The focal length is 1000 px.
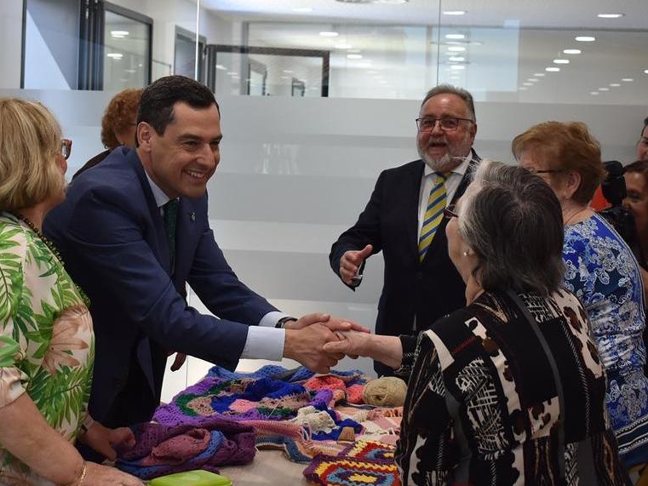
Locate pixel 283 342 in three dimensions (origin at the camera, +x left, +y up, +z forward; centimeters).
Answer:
(10, -24, 241)

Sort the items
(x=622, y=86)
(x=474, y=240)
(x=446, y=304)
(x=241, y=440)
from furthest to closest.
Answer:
(x=622, y=86)
(x=446, y=304)
(x=241, y=440)
(x=474, y=240)

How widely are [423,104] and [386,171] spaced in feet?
1.00

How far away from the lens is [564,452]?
1.79m

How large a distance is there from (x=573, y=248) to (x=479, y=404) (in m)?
0.95

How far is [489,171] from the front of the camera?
189cm

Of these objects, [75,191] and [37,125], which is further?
[75,191]

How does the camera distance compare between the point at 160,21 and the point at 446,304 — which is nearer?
the point at 446,304

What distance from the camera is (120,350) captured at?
7.60ft

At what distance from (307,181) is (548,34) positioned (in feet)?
4.41

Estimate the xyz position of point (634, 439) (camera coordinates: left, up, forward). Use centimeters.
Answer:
(-80, -51, 266)

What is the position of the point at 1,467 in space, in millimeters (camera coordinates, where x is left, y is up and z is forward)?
(574, -400, 1751)

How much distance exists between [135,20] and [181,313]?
3114 mm

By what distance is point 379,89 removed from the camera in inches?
192

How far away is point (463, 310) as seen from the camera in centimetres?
180

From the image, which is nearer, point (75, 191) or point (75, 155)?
point (75, 191)

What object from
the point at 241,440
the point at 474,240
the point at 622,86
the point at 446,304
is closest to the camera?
the point at 474,240

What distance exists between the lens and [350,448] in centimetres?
237

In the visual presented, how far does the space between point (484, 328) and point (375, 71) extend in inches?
129

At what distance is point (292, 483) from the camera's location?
7.08ft

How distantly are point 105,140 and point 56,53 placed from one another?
128cm

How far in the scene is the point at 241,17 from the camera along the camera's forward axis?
4.96 metres

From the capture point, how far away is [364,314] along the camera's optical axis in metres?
4.98
